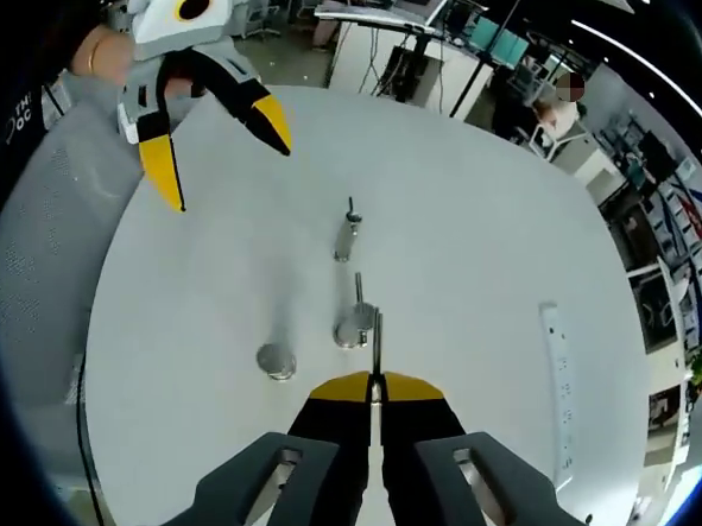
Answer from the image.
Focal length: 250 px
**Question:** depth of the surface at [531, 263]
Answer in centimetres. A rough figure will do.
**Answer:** 32 cm

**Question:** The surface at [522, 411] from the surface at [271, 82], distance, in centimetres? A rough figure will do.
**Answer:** 267 cm

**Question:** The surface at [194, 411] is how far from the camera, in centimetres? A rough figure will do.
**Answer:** 16 cm

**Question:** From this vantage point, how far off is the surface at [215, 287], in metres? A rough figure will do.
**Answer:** 0.21 m

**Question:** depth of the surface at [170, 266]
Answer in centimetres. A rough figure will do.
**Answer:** 21 cm

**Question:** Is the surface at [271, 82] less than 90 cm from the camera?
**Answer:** no

